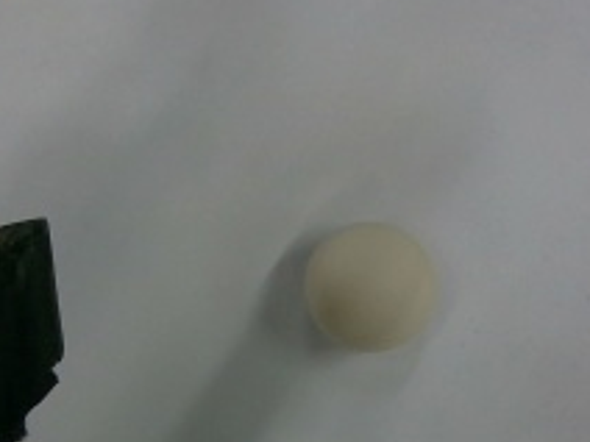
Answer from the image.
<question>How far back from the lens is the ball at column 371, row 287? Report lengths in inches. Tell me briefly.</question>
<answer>6.7 inches, roughly.</answer>
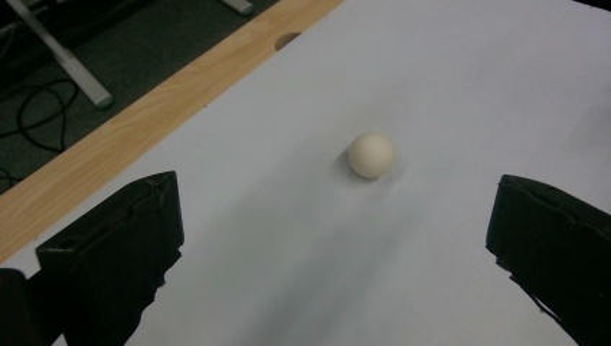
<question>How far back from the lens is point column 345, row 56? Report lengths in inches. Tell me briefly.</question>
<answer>14.5 inches, roughly.</answer>
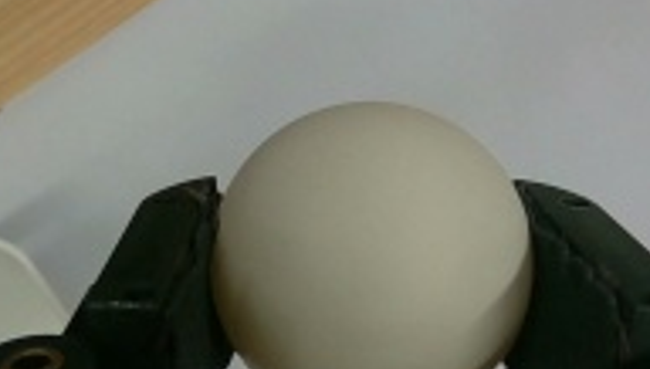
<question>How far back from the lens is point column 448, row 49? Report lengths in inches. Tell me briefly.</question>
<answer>14.5 inches, roughly.</answer>
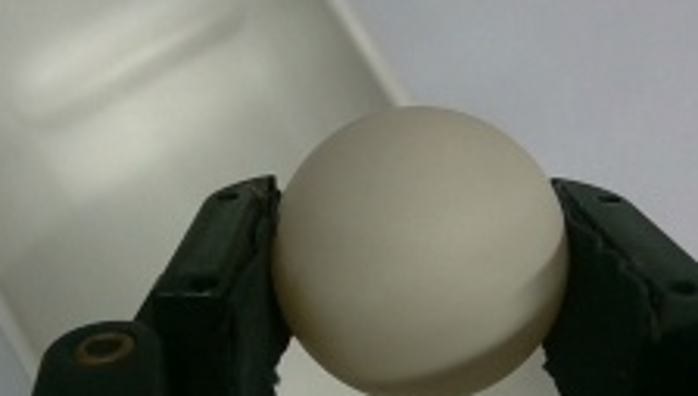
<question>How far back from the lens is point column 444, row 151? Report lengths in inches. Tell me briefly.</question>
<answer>3.6 inches, roughly.</answer>
